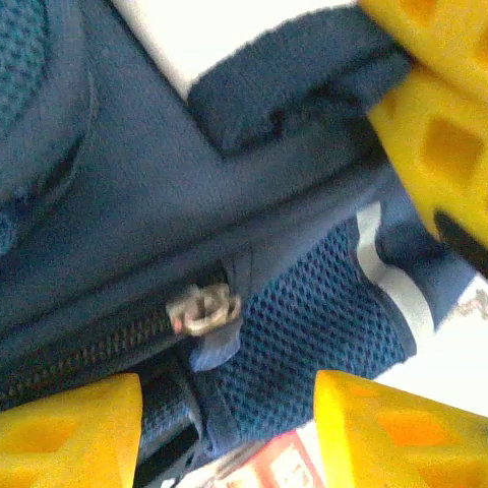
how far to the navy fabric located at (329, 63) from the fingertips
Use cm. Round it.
7 centimeters, roughly.
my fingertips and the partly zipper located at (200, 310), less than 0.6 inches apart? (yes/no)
no
